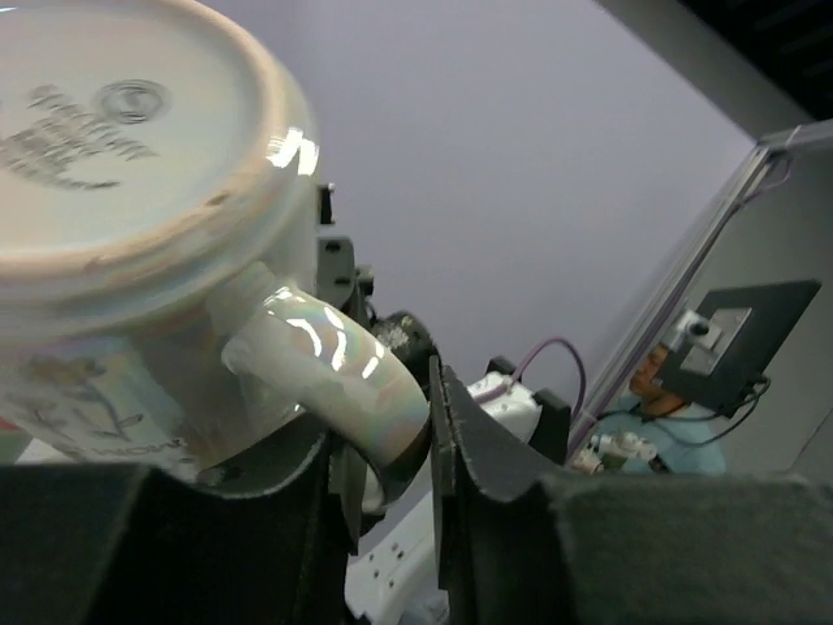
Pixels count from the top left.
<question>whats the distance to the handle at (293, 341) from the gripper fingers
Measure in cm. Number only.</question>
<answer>5.4</answer>
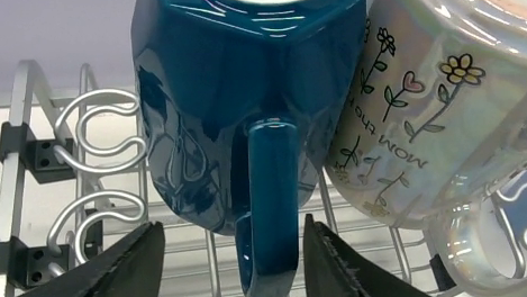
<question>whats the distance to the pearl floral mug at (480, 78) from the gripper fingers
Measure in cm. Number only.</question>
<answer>9.2</answer>
